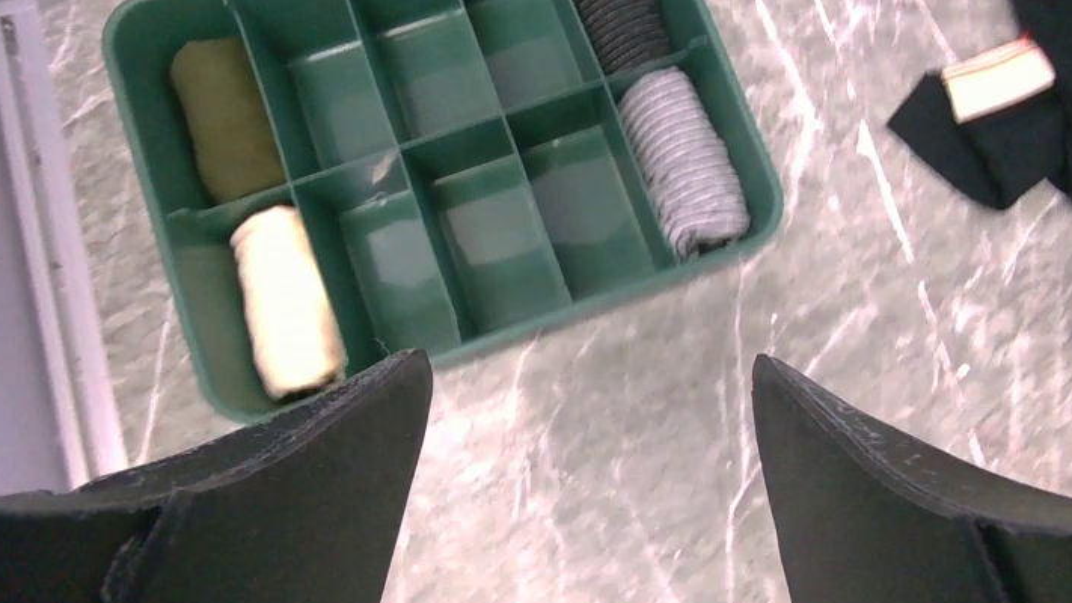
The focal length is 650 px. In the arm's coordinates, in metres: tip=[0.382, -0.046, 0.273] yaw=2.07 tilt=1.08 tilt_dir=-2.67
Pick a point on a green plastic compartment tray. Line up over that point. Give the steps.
Green plastic compartment tray: pixel (465, 190)
Going straight down, the gripper lands at: (581, 398)
Gap right in the picture ~ -0.077 m
Gap up in the picture ~ 0.130 m
Picture right, in the arm's axes = (cos(yaw), sin(yaw)) = (cos(2.07), sin(2.07)) = (-0.479, 0.878)
Picture up, in the arm's axes = (-sin(yaw), cos(yaw)) = (-0.878, -0.479)
Move = gap right * picture right + gap up * picture up = -0.077 * (-0.479, 0.878) + 0.130 * (-0.878, -0.479) = (-0.077, -0.130) m
New position = tip + move = (0.382, -0.046) + (-0.077, -0.130) = (0.305, -0.176) m
Distance to move = sqrt((-0.077)**2 + (-0.130)**2) = 0.151 m
Lined up already (within 0.02 m)? 0.151 >= 0.02, so no
